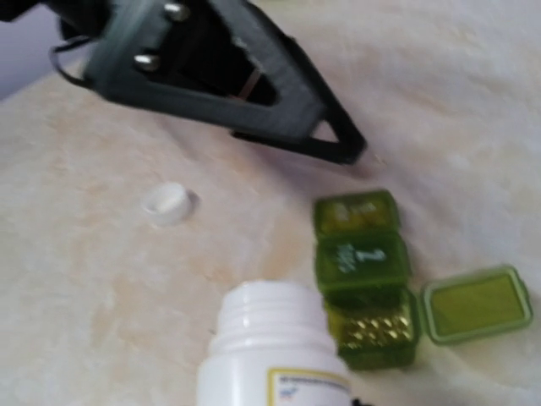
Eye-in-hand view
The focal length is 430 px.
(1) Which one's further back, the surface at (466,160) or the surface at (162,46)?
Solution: surface at (466,160)
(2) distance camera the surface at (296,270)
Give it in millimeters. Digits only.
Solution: 222
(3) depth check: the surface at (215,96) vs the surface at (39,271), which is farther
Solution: surface at (39,271)
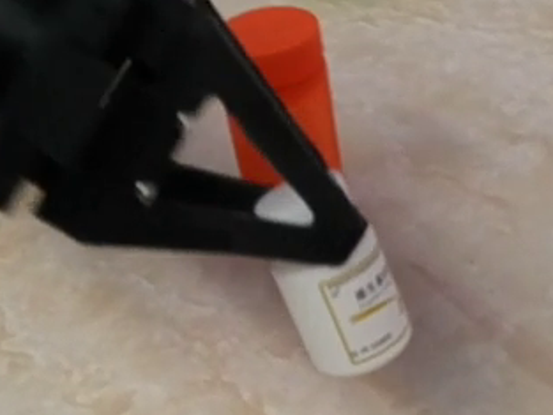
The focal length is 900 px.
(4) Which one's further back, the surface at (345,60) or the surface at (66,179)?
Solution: surface at (345,60)
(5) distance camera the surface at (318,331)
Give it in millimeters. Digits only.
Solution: 271
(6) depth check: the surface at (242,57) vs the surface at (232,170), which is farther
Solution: surface at (232,170)
